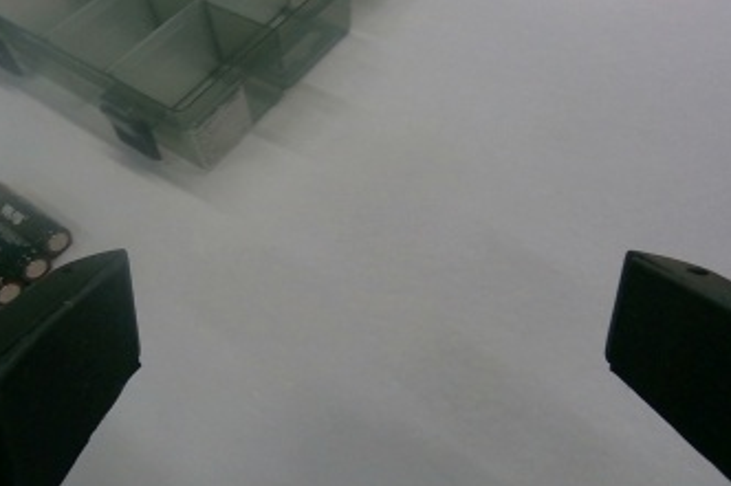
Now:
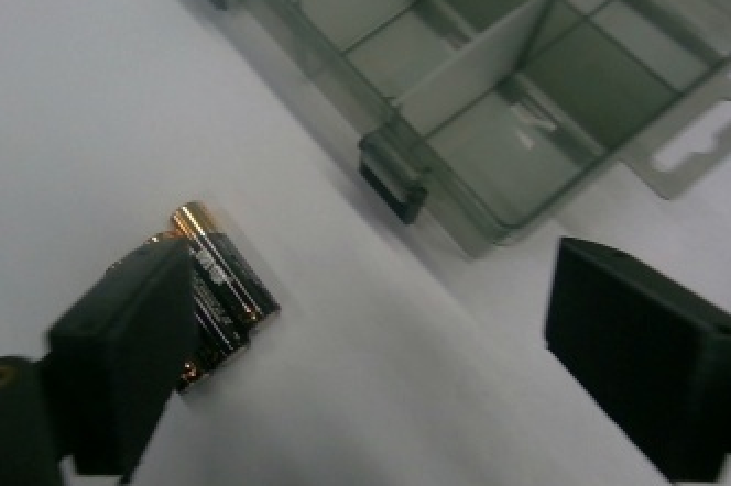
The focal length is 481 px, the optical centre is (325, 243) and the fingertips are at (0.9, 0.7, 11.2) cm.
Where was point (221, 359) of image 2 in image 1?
[23, 270]
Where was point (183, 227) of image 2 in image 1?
out of view
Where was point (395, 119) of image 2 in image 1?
[115, 84]
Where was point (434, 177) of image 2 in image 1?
[139, 107]
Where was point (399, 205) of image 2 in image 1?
[138, 143]
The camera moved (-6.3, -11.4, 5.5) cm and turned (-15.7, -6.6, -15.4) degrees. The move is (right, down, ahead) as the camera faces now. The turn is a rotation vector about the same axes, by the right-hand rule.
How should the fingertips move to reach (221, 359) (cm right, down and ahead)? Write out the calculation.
Same point in image 1: (23, 270)
Lens distortion: small
With the camera's turn undone = (23, 270) rotated by (15.7, 6.6, 15.4) degrees = (105, 67)
Shift in y = 67 - 359 = -292 px
Pixels from centre = 67 - 243 = -176 px
Depth = (focal length * move down - pixels from centre * move ahead) / shift = (481 * (-11.4) - (-176) * 5.5) / (-292) = (-5483.4 - (-968)) / (-292) = -4515.4 / (-292) = 15.5 cm
Right of the camera = (x - centre x) * depth / focal length = (221 - 325) * 15.5 / 481 = -3.4 cm
Down from the camera = (y - centre y) * depth / focal length = (359 - 243) * 15.5 / 481 = 3.7 cm
From the fingertips = (right, down, depth) - fingertips = (-3.4, 3.7, 15.5) - (0.9, 0.7, 11.2) = (-4.3, 3.0, 4.3) cm
Would closing now pinch that exact spot? no
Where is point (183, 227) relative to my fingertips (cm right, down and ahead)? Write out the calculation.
Same point in image 1: out of view, so can't triangulate
Depth by eye: about 16.5 cm
Right of the camera = (x - centre x) * depth / focal length = (183 - 325) * 16.5 / 481 = -4.9 cm
Down from the camera = (y - centre y) * depth / focal length = (227 - 243) * 16.5 / 481 = -0.5 cm
From the fingertips = (right, down, depth) - fingertips = (-4.9, -0.5, 16.5) - (0.9, 0.7, 11.2) = (-5.8, -1.2, 5.3) cm
Would closing now pinch that exact spot? no
